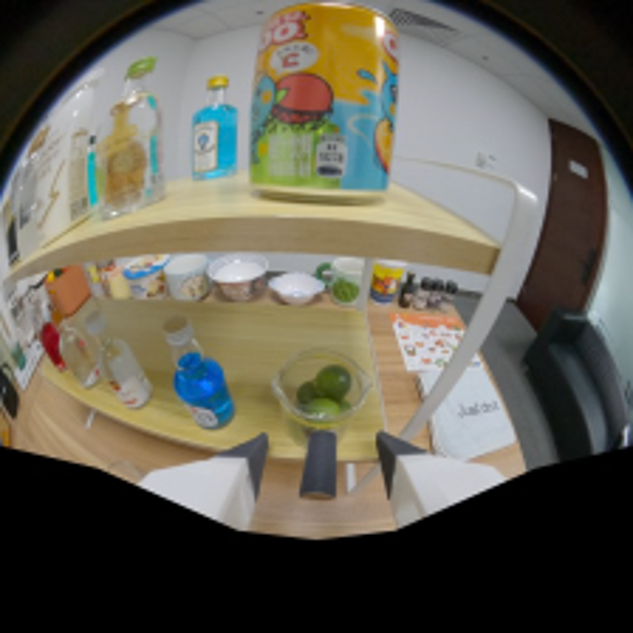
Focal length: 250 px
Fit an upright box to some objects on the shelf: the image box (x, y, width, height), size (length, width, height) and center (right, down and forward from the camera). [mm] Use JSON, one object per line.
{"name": "blue liquid bottle", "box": [164, 316, 71, 114], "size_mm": [37, 24, 98], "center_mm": [-79, 49, 152]}

